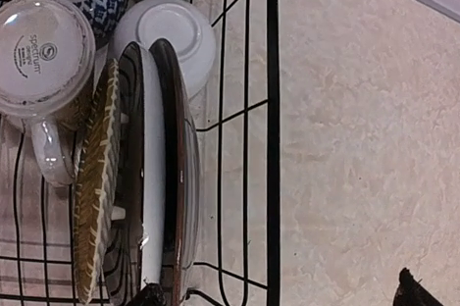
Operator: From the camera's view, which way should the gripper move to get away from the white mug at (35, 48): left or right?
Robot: right
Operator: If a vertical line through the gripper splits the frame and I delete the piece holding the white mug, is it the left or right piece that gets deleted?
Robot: left
